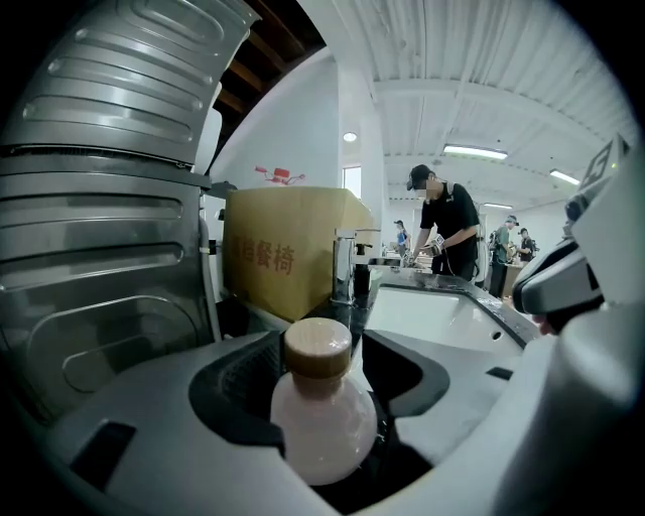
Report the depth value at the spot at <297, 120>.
100 cm

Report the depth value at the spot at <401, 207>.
434 cm

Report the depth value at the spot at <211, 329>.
34 cm

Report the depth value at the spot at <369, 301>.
36 cm

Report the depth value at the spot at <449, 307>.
35 cm

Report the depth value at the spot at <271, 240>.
48 cm

